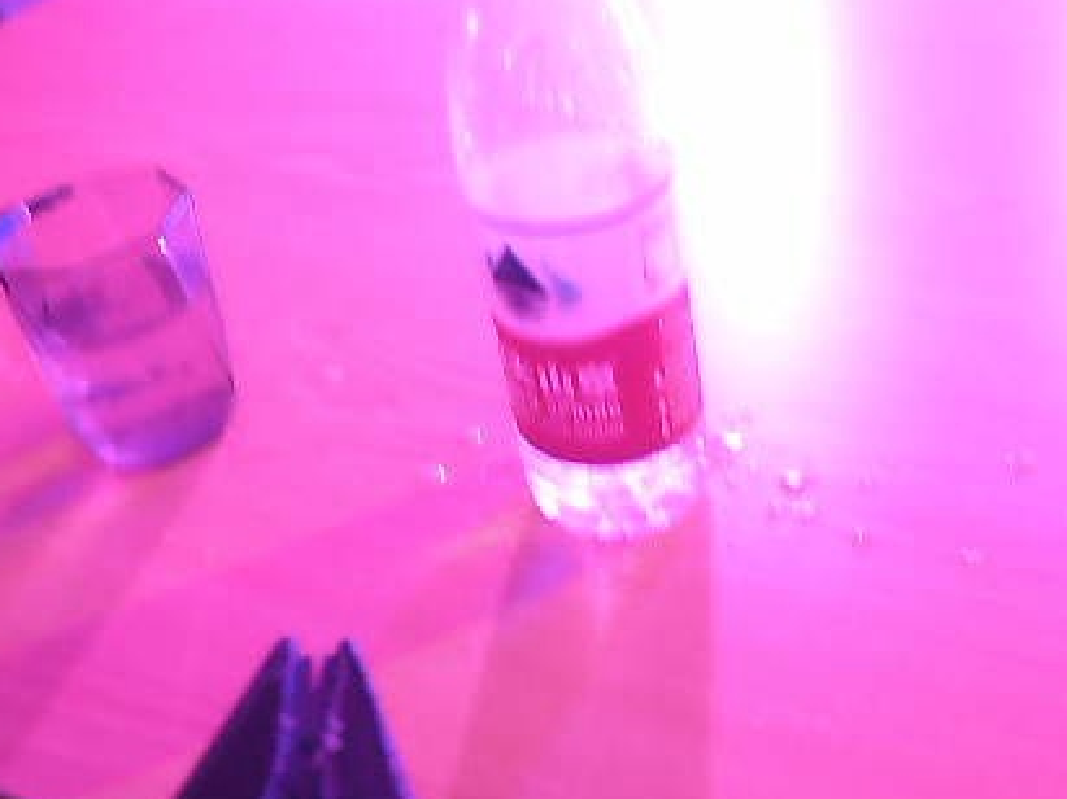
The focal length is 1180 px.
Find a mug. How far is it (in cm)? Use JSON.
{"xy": [112, 312], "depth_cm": 43.8}
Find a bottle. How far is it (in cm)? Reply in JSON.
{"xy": [580, 198], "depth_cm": 33.5}
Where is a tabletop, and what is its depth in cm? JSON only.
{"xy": [985, 185], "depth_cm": 54.0}
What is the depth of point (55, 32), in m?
1.045
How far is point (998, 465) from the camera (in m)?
0.395
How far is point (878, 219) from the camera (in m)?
0.534
